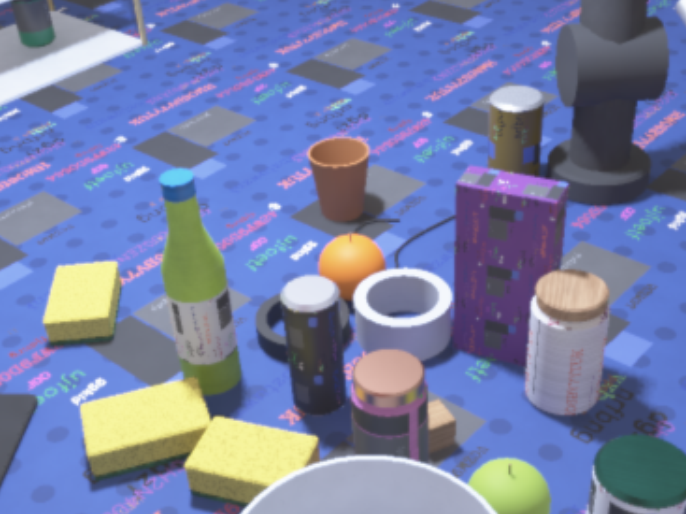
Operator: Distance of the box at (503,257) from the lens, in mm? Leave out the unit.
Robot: 919
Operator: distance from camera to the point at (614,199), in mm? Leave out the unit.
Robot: 1212
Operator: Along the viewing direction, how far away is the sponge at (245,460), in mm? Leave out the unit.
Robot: 840
